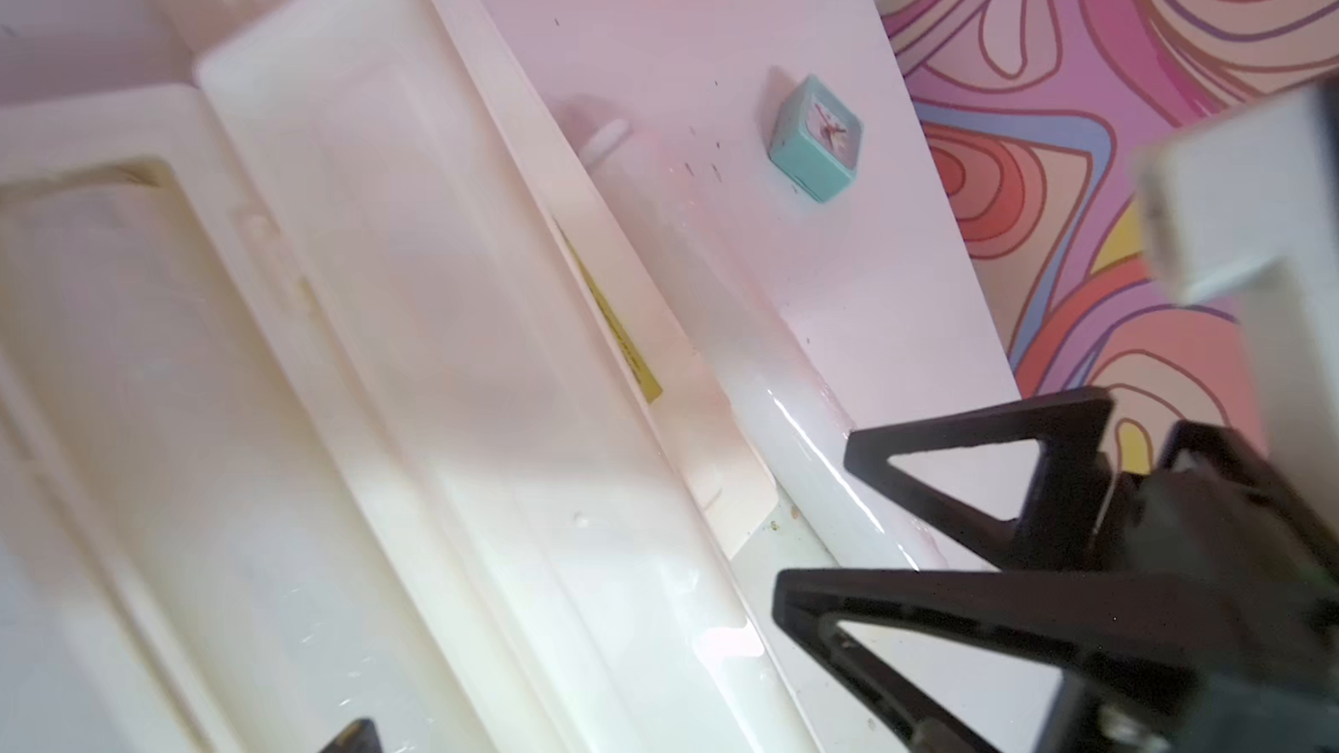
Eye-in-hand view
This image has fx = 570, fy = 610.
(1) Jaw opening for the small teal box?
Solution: 7.2cm.
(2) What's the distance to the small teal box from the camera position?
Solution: 40.6cm.
